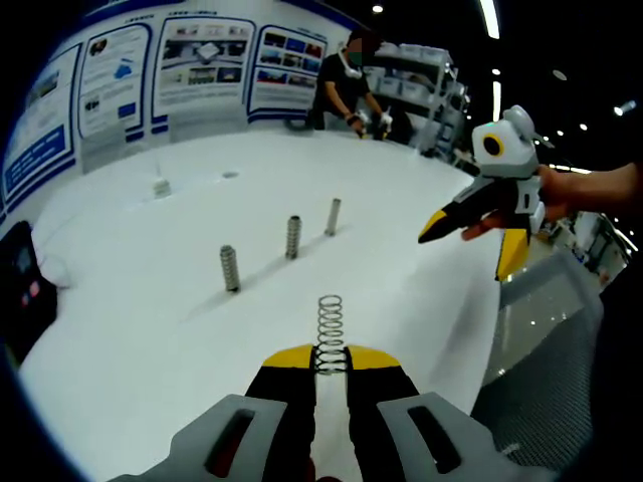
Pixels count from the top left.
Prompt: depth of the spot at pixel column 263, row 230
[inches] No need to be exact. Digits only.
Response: 12

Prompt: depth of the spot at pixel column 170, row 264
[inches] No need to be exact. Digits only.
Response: 8

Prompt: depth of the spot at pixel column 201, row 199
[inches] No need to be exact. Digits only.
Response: 14

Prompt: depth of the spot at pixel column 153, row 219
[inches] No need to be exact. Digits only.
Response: 11

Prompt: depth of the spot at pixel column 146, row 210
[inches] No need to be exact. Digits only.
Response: 11

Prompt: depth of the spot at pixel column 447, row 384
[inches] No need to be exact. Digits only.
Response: 6

